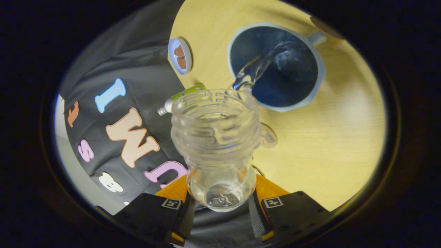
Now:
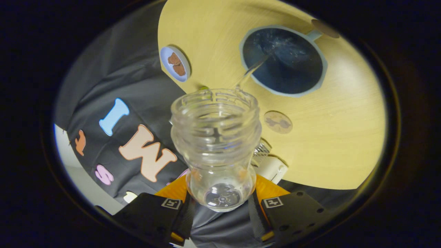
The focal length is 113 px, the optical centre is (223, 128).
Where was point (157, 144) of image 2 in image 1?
[144, 130]
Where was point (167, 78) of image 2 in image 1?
[170, 68]
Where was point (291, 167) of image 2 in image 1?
hidden
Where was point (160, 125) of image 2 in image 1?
[151, 112]
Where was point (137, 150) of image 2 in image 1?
[123, 133]
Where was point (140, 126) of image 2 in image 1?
[132, 109]
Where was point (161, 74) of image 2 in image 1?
[165, 64]
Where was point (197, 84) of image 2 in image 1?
[194, 80]
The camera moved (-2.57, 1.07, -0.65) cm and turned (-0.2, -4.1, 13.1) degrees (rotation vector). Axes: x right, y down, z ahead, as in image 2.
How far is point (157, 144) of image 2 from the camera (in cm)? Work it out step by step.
Same point in image 1: (144, 130)
Lens distortion: too large to triangulate
Depth: about 61.0 cm
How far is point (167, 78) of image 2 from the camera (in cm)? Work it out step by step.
Same point in image 1: (170, 68)
Lens distortion: too large to triangulate
Depth: about 62.5 cm
